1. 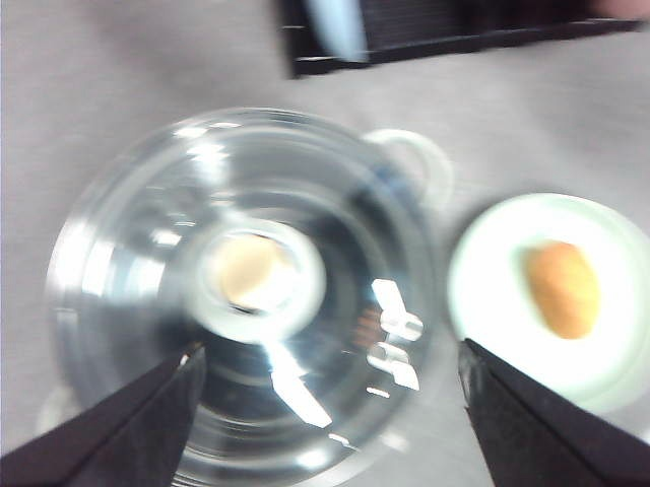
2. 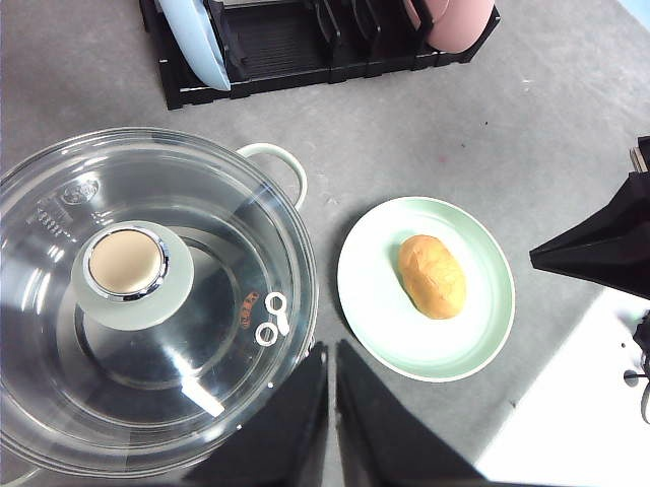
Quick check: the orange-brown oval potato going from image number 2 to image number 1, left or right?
right

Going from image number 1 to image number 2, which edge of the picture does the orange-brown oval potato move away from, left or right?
right

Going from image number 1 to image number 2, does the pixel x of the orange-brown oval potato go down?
yes

